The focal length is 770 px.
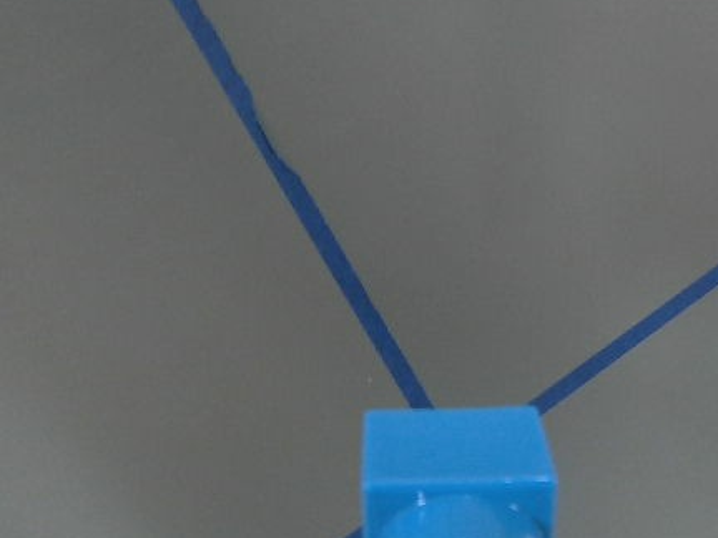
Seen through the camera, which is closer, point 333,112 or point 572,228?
point 333,112

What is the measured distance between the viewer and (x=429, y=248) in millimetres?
367

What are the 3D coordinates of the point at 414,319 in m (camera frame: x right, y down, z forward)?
(0.027, 0.024, 0.370)

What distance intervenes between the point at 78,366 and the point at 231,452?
0.08 m

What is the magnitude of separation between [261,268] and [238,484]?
9.9 cm

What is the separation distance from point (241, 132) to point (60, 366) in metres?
0.12

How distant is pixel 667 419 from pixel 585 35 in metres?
0.21

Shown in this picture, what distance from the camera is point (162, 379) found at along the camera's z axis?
0.34 meters

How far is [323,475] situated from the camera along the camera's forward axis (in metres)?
0.37

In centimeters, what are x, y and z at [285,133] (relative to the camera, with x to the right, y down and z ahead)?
(-3.3, -6.0, 34.2)

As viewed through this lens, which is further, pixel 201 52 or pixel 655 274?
pixel 655 274

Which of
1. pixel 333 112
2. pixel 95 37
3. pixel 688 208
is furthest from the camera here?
pixel 688 208

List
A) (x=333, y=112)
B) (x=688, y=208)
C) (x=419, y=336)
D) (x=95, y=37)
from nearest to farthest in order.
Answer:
(x=95, y=37), (x=333, y=112), (x=419, y=336), (x=688, y=208)

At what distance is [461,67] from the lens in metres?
0.36

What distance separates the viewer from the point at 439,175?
1.192 feet

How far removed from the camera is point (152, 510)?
13.82 inches

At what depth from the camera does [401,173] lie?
0.36 metres

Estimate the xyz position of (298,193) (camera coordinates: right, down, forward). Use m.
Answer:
(-0.027, -0.034, 0.347)

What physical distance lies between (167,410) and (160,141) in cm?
11.7

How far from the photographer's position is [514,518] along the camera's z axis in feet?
0.46

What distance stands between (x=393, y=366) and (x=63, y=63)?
0.20 meters

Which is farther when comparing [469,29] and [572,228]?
[572,228]

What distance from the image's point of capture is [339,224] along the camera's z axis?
13.96 inches
